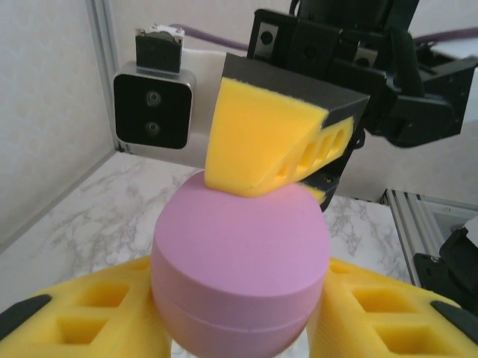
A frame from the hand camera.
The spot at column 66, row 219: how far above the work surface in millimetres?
0 mm.
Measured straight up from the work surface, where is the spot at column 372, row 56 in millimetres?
398 mm.
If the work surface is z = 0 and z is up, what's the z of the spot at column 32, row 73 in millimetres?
246 mm.
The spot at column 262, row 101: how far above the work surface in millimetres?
393 mm.
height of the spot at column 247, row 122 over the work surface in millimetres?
388 mm.
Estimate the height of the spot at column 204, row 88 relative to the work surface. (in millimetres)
368 mm.
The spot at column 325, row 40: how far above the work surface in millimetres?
402 mm.
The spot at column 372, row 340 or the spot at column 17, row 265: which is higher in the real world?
The spot at column 372, row 340.
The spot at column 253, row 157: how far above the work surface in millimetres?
381 mm.
